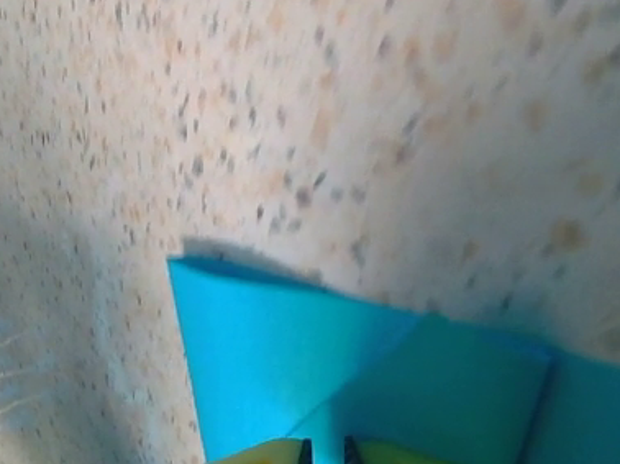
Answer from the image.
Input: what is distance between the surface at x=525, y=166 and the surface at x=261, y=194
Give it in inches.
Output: 1.9 inches
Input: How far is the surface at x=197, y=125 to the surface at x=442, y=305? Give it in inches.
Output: 2.2 inches
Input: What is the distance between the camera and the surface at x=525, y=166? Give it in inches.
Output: 2.6 inches
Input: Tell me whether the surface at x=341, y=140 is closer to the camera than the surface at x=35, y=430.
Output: yep
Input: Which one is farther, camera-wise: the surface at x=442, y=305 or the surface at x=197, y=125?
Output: the surface at x=197, y=125
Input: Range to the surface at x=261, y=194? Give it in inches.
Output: 4.0 inches
